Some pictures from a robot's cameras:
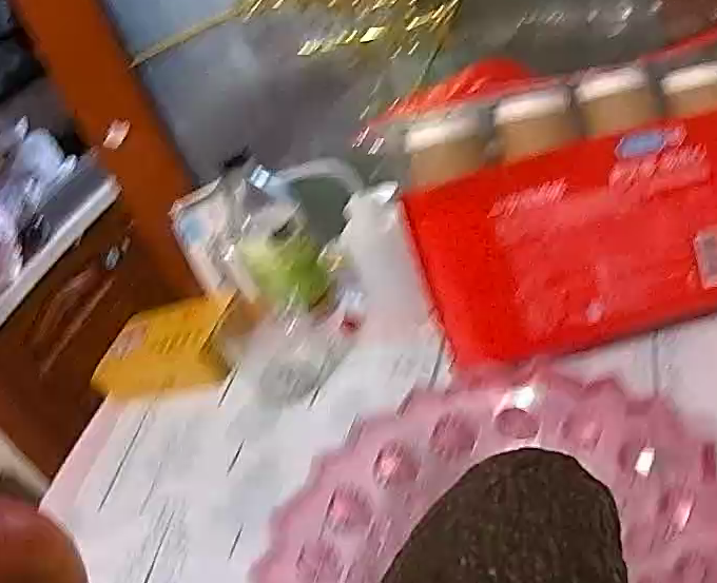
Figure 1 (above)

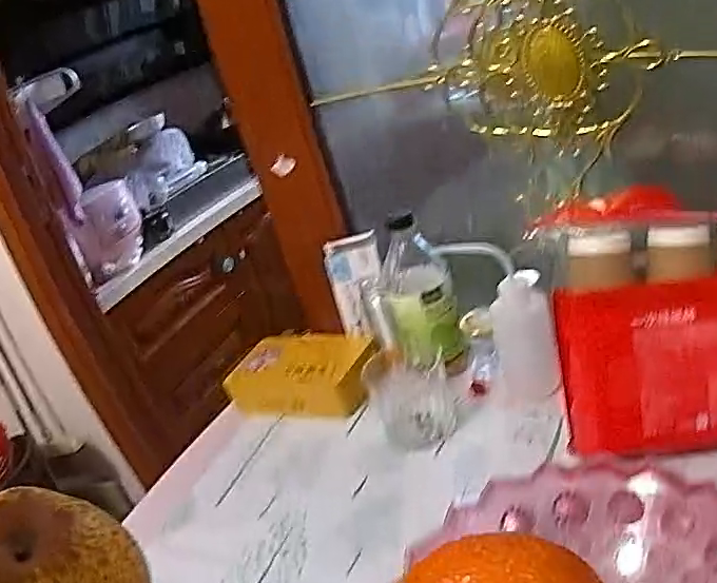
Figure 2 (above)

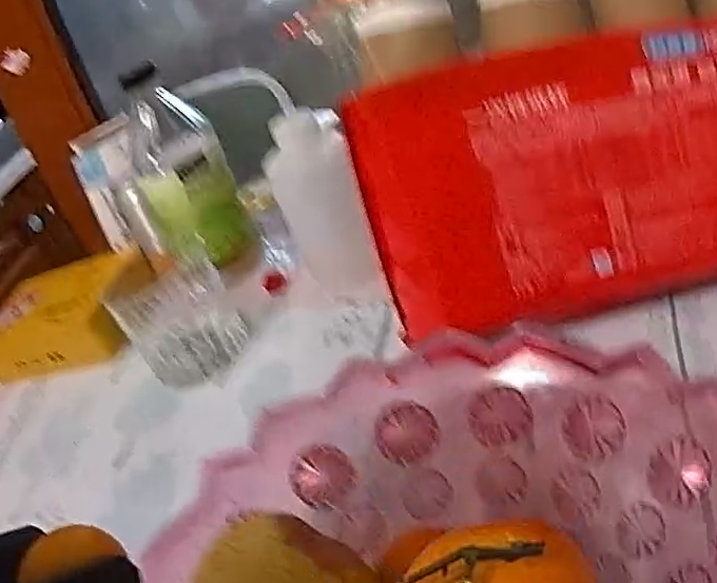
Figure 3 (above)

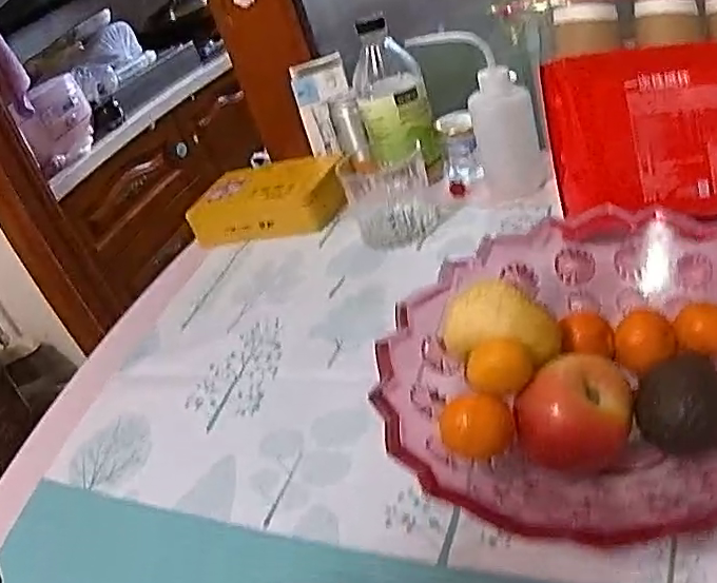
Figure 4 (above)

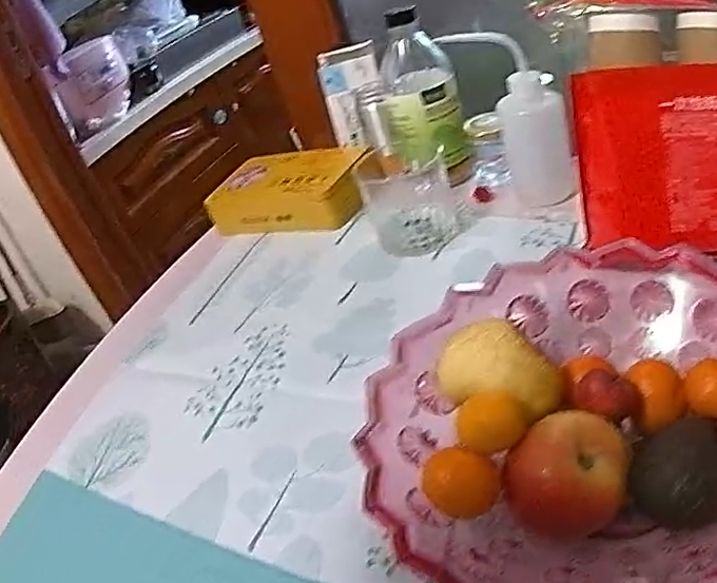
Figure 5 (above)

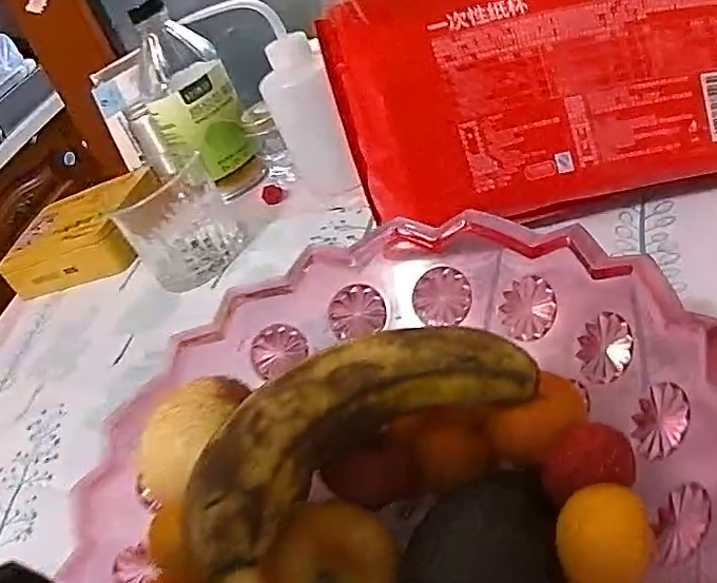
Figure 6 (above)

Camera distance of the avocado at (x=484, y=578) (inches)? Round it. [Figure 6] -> 7 inches
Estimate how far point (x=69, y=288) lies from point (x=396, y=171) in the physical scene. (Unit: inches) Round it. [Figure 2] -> 35 inches
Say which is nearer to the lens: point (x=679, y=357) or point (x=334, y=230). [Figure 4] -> point (x=679, y=357)
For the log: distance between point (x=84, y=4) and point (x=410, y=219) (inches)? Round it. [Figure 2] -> 69 inches
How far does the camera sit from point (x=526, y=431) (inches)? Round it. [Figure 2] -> 24 inches
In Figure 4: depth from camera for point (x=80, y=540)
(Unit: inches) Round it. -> 18 inches
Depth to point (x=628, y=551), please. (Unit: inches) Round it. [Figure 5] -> 12 inches
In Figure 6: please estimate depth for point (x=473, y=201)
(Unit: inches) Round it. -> 15 inches
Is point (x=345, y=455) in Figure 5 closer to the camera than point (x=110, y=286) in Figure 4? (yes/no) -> yes
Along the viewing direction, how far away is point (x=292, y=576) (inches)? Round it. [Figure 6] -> 8 inches
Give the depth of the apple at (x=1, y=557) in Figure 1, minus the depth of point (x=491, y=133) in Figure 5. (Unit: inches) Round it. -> -18 inches
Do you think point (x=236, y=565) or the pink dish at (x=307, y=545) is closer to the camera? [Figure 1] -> the pink dish at (x=307, y=545)
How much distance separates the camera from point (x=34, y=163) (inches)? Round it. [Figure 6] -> 58 inches
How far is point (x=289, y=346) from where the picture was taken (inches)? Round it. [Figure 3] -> 18 inches
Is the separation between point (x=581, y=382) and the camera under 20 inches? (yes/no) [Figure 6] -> yes
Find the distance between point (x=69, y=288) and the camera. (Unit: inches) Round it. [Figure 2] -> 53 inches
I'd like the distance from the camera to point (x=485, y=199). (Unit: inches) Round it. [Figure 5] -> 26 inches
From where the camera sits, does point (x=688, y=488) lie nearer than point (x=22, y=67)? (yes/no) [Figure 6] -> yes
